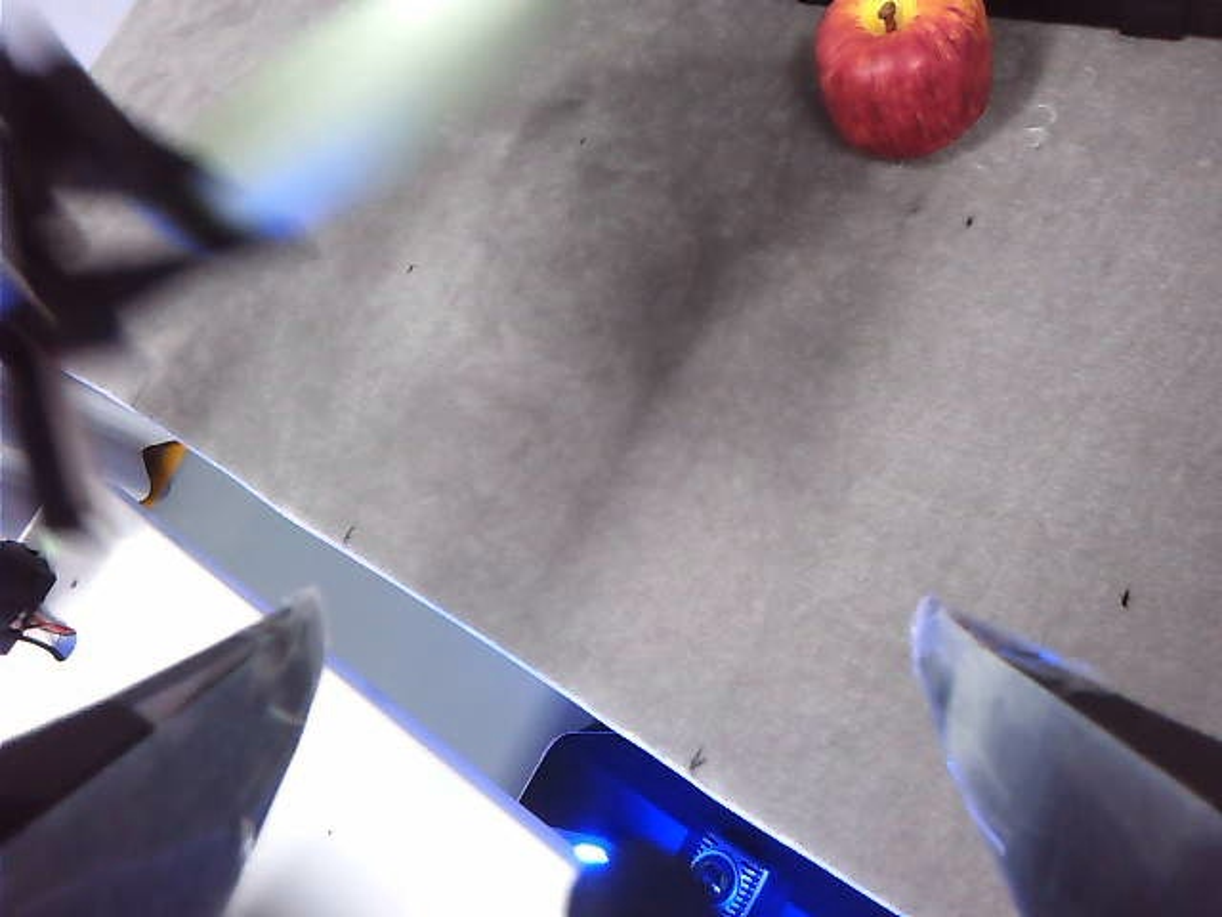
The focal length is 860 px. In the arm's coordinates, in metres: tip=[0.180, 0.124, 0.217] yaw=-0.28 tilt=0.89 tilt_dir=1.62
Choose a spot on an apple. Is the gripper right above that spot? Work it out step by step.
Apple: pixel (902, 65)
Where the gripper would land: (837, 772)
Error right in the image ≈ 0.060 m
Error up in the image ≈ 0.247 m
Image right, in the arm's axes = (cos(yaw), sin(yaw)) = (cos(-0.28), sin(-0.28)) = (0.961, -0.276)
Image up, in the arm's axes = (-sin(yaw), cos(yaw)) = (0.276, 0.961)
Move = error right × image right + error up × image up = 0.060 × (0.961, -0.276) + 0.247 × (0.276, 0.961) = (0.126, 0.221) m
Target = tip + move = (0.180, 0.124) + (0.126, 0.221) = (0.306, 0.345) m
Length of the move = √(0.126² + 0.221²) = 0.254 m
Lined up (within 0.02 m)? 0.254 ≥ 0.02, so no
